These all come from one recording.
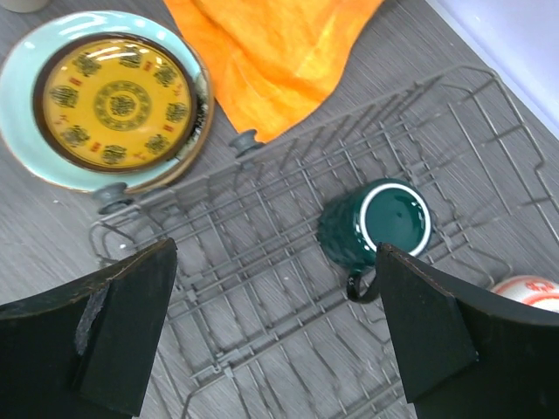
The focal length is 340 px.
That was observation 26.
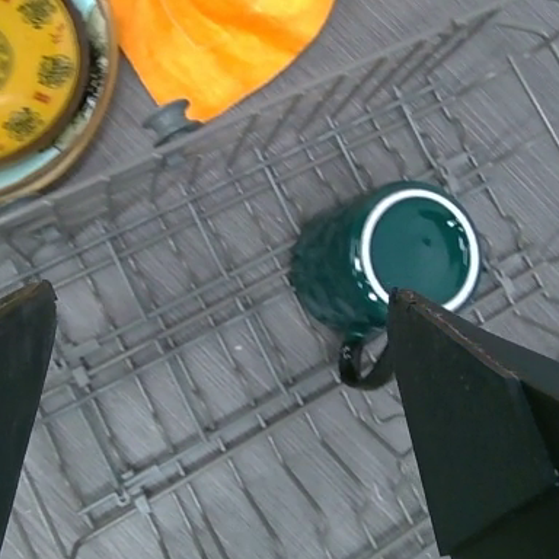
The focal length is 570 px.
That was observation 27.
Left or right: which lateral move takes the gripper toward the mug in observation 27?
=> right
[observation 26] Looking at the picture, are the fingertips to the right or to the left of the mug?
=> left
